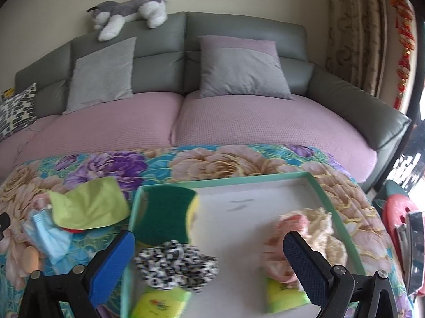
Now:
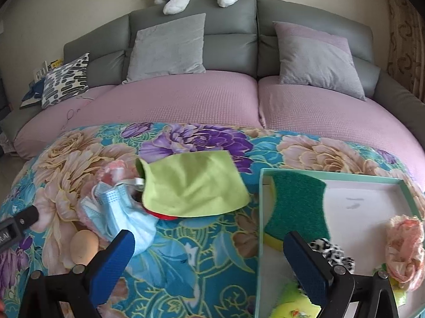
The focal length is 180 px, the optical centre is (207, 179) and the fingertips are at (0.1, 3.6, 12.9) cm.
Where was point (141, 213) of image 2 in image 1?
[58, 229]
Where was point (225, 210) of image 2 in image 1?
[111, 222]
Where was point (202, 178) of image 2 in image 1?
[97, 199]
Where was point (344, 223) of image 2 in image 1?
[221, 226]
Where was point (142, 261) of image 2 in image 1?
[64, 264]
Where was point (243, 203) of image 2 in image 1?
[124, 216]
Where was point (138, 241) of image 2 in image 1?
[58, 249]
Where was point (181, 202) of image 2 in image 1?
[85, 219]
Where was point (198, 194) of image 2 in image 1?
[96, 212]
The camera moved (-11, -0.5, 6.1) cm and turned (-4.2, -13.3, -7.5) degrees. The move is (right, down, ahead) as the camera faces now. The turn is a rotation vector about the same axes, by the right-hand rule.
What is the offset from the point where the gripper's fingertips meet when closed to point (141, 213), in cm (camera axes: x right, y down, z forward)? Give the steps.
Match in image 1: (58, 229)
Lens distortion: too large to triangulate
Depth: about 18.4 cm
Right of the camera: about -7.2 cm
Down from the camera: about 3.8 cm
From the fingertips = (right, down, depth) - fingertips = (-7.2, 3.8, 18.4) - (0.1, 3.6, 12.9) = (-7.3, 0.2, 5.5) cm
Between the fingers? no
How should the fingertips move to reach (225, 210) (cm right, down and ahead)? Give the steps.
Match in image 1: (111, 222)
Lens distortion: too large to triangulate
Depth: about 20.2 cm
Right of the camera = (x - centre x) * depth / focal length = (225 - 207) * 20.2 / 180 = 2.0 cm
Down from the camera = (y - centre y) * depth / focal length = (210 - 179) * 20.2 / 180 = 3.5 cm
From the fingertips = (right, down, depth) - fingertips = (2.0, 3.5, 20.2) - (0.1, 3.6, 12.9) = (1.9, -0.1, 7.3) cm
Between the fingers? no
